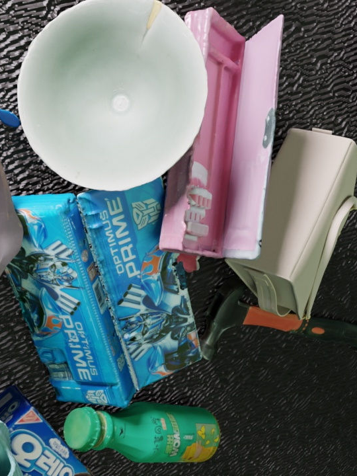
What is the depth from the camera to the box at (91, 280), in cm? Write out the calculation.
Edge pixels: (79, 195), (122, 407)
Physical size across the view ≈ 21.5 cm
Apparent size = √((122 - 79)² + (407 - 195)²) = 216 px
Focal length ≈ 610 px
Depth = focal length × physical size / apparent size = 610 × 21.5 / 216 = 60.7 cm
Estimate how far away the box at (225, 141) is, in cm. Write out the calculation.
Edge pixels: (214, 9), (185, 253)
Physical size across the view ≈ 23.6 cm
Apparent size = √((214 - 185)² + (253 - 9)²) = 246 px
Depth = focal length × physical size / apparent size = 610 × 23.6 / 246 = 58.5 cm
